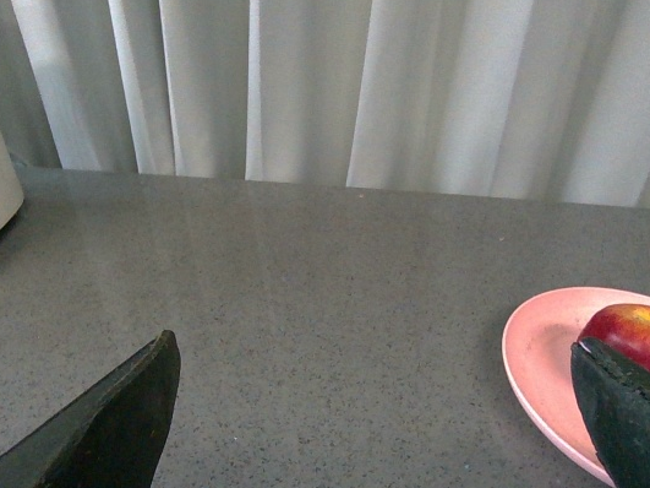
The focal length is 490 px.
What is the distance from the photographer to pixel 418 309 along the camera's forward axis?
0.493 m

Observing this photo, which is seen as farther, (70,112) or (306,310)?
(70,112)

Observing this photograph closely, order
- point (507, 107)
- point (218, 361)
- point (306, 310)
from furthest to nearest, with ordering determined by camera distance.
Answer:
point (507, 107), point (306, 310), point (218, 361)

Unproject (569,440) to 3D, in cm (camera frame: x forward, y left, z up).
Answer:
(35.9, -18.2, -14.6)

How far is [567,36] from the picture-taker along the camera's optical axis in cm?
59.3

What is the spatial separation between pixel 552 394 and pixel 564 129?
419mm

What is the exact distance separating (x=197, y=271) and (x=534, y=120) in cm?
47.7

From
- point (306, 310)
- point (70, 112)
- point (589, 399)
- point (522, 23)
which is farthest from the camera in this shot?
point (70, 112)

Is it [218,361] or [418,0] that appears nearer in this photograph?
[218,361]

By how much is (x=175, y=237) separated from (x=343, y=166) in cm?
27.1

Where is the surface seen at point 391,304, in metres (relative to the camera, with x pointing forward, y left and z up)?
(0.499, -0.067, -0.062)

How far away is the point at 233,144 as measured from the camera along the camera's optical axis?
750 mm

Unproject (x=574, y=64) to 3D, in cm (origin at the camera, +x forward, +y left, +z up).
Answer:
(61.3, -31.5, 22.6)

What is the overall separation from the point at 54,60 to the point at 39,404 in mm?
503

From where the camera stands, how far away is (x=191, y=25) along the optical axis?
627 millimetres

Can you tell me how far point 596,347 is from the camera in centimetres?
9.2

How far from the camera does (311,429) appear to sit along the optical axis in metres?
0.369

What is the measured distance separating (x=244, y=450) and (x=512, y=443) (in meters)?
0.198

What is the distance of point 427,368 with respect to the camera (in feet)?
1.389

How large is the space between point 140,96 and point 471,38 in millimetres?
452

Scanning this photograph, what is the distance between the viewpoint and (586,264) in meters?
0.564

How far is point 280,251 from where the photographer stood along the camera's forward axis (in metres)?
0.586

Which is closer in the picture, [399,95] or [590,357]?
[590,357]
